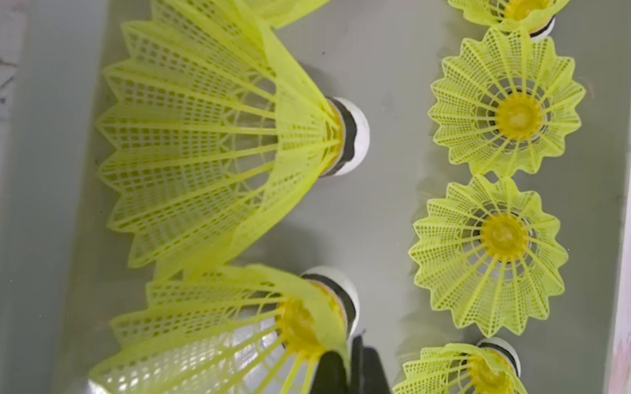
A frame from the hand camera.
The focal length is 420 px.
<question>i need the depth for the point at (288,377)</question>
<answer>128 millimeters</answer>
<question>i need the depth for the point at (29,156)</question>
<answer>57 millimeters</answer>
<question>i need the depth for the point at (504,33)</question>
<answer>179 millimeters</answer>
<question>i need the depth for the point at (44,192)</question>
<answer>59 millimeters</answer>
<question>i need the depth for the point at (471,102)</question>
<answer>211 millimeters</answer>
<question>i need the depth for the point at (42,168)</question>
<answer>58 millimeters</answer>
